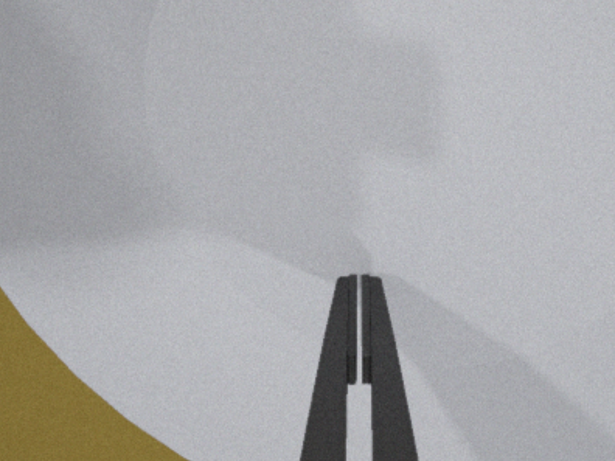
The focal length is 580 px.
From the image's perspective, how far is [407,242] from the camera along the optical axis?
0.389ft

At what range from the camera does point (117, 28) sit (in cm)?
11.2

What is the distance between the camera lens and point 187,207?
13.0cm

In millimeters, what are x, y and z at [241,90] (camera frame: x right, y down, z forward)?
(-12, -27, 113)

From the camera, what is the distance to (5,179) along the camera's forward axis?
0.13 m

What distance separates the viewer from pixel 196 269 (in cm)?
13.6

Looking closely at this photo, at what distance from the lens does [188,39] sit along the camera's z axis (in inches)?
4.37

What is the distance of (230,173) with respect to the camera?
0.402 ft

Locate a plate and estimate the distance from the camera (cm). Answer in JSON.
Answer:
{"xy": [420, 128], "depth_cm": 10.6}

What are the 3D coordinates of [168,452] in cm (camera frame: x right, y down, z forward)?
(-4.0, 6.5, 18.0)

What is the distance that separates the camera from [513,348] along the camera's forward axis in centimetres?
12.4
